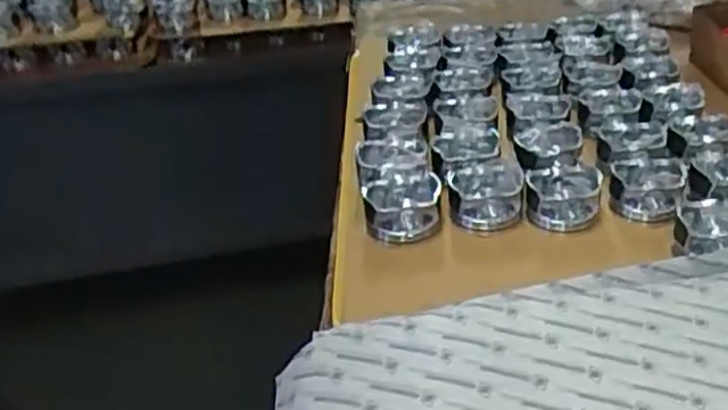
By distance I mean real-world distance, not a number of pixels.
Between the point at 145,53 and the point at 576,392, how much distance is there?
1280mm

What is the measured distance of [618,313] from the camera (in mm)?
663

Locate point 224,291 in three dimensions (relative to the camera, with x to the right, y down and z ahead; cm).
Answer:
(-35.5, 22.5, 206.1)

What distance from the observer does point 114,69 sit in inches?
65.52

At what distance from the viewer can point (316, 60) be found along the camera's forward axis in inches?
63.79

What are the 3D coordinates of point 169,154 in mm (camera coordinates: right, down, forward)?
(-406, -108, 1692)

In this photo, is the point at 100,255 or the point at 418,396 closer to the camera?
the point at 418,396

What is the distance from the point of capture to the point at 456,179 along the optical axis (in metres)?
0.84

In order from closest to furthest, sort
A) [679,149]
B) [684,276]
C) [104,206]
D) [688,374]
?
[688,374], [684,276], [679,149], [104,206]

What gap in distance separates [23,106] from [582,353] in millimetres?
1385

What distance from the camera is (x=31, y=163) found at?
1671 mm

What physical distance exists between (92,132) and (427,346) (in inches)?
48.04

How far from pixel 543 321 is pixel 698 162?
0.951 feet

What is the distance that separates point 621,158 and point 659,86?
0.18 m

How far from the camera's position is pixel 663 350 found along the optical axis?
0.62 meters

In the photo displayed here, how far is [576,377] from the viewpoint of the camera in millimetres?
611

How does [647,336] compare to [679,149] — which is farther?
[679,149]

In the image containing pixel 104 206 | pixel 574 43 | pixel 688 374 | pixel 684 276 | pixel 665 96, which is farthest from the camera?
pixel 104 206

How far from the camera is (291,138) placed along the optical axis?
5.458 ft

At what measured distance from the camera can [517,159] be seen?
33.33 inches

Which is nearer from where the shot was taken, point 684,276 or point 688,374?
point 688,374

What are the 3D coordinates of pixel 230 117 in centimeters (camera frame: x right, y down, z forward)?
(-27.7, -18.6, 166.2)

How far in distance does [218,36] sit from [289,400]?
113.7 cm
